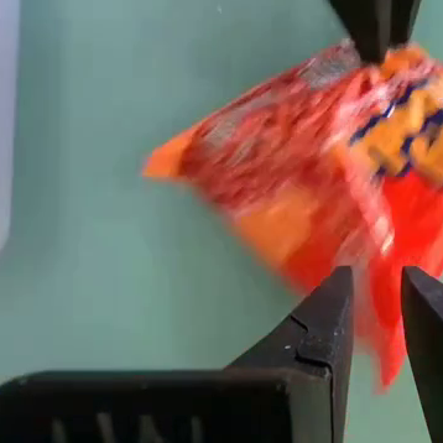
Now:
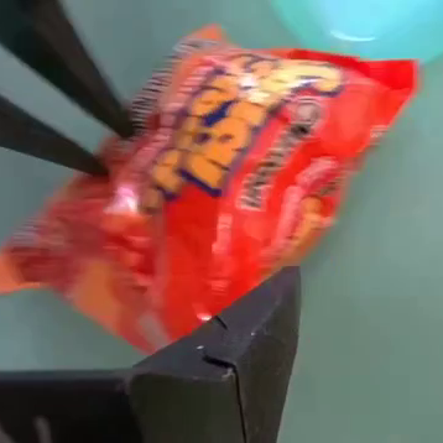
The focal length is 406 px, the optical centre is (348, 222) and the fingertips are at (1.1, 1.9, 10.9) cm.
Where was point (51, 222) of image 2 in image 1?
[241, 132]
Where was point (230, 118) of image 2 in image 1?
out of view
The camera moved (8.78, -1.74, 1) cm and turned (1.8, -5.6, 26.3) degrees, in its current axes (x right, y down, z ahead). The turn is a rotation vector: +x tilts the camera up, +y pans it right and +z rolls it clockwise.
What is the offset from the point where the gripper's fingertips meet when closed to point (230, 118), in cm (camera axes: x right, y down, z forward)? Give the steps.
Match in image 1: out of view, so can't triangulate
Estimated depth ≈ 15.2 cm
Right of the camera = (x − centre x) × depth / focal length = (230 − 348) × 15.2 / 406 = -4.4 cm
Down from the camera = (y − centre y) × depth / focal length = (118 − 222) × 15.2 / 406 = -3.9 cm
From the fingertips = (right, down, depth) − fingertips = (-4.4, -3.9, 15.2) − (1.1, 1.9, 10.9) = (-5.5, -5.8, 4.3) cm
Is that point where the fingertips would close? no
